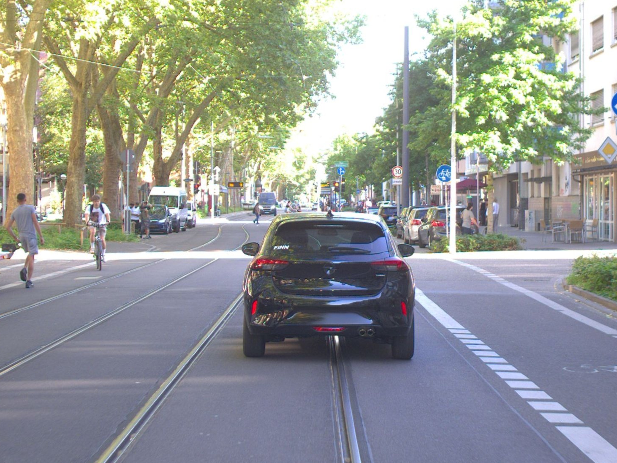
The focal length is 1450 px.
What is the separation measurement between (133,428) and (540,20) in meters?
40.1

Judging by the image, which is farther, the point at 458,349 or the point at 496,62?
the point at 496,62

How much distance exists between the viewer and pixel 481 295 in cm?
2545

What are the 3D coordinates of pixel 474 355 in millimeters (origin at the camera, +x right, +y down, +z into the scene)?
(1762, 1301, 15307)

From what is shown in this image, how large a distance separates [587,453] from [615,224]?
150ft

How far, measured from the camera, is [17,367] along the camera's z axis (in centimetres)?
1377

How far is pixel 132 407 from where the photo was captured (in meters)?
11.0

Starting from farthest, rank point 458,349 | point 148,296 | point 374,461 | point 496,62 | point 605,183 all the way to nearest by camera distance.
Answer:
1. point 605,183
2. point 496,62
3. point 148,296
4. point 458,349
5. point 374,461

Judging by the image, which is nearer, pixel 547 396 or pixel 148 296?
pixel 547 396

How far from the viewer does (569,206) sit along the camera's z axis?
64.4 meters

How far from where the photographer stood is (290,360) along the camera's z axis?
14.2 m

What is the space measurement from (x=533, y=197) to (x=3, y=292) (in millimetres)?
56064

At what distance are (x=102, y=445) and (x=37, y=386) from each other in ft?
10.0

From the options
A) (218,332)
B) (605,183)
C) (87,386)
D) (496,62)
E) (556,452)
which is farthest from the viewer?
(605,183)

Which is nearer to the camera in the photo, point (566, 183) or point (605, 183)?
point (605, 183)

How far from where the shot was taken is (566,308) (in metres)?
22.6

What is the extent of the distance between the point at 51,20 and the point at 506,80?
1730 centimetres

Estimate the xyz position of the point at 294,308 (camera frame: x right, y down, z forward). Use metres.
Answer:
(-0.13, 0.70, 13.41)

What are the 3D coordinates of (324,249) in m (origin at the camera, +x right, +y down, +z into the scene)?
(0.15, 0.17, 13.60)

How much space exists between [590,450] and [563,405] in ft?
7.22

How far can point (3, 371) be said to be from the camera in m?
13.4

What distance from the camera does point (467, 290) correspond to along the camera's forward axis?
2619 centimetres

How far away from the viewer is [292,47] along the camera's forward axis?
6353 centimetres
